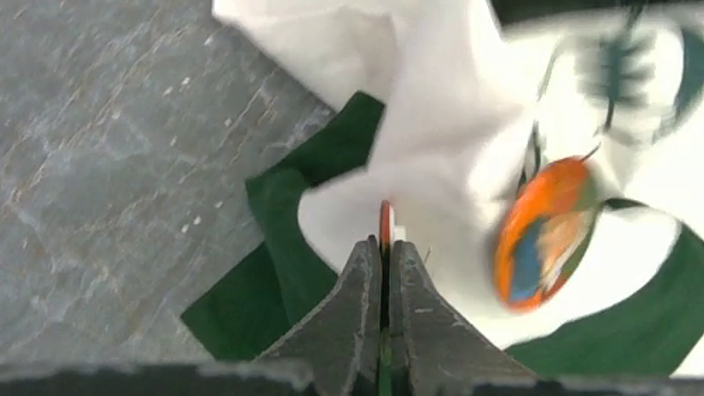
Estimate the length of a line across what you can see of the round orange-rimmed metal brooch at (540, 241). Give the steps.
Actual size ≈ 4.2 cm
Edge pixels: (508, 306), (583, 157)
Size in the image = sqrt((583 - 508)^2 + (306 - 157)^2) = 167 px
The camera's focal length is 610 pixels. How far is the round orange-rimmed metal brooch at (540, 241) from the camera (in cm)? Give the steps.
Depth = focal length * actual size / size in the image = 610 * 4.2 / 167 = 15.3 cm
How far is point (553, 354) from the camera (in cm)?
30.1
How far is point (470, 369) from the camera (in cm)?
7.6
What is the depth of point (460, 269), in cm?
15.9
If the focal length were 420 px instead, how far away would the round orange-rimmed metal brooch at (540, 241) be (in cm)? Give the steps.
Depth = focal length * actual size / size in the image = 420 * 4.2 / 167 = 10.6 cm
